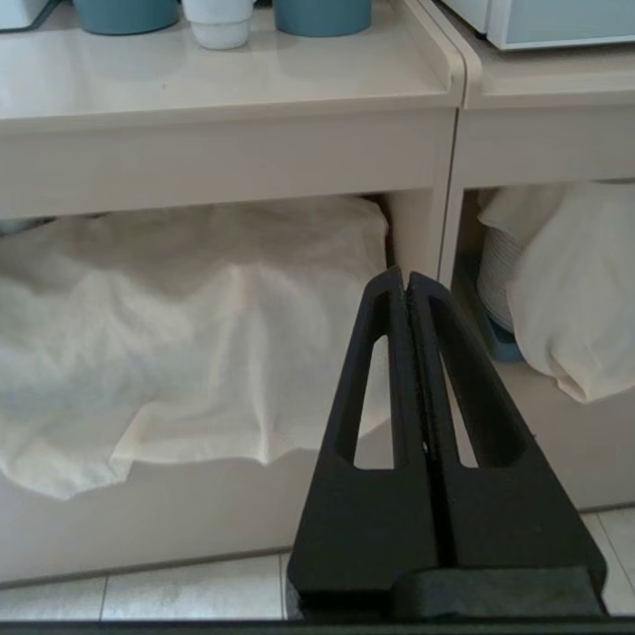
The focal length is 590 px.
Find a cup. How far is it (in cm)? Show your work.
Position in the image: (227, 33)
Opposite edges: (185, 15), (251, 15)
Size in the image = 251 - 185 = 66 px
Real size ≈ 6.9 cm
Distance = focal length * real size / size in the image = 590 * 6.9 / 66 = 61.7 cm
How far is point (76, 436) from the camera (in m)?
0.841
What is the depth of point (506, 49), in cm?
64.2
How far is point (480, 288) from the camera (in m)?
1.025
